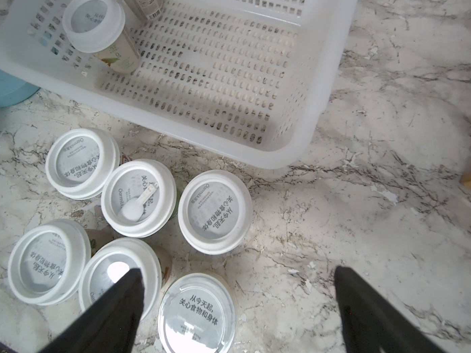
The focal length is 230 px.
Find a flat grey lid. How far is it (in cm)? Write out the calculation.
Location: (195, 314)
Opposite edges: (158, 315), (235, 315)
Size in the image = 235 - 158 = 77 px
True size: about 6.8 cm
Depth = focal length * true size / size in the image = 230 * 6.8 / 77 = 20.3 cm
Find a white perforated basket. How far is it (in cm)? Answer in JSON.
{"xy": [279, 154], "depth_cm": 18.6}
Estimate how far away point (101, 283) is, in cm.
19.7
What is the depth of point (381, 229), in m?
0.260
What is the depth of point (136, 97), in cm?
32.5
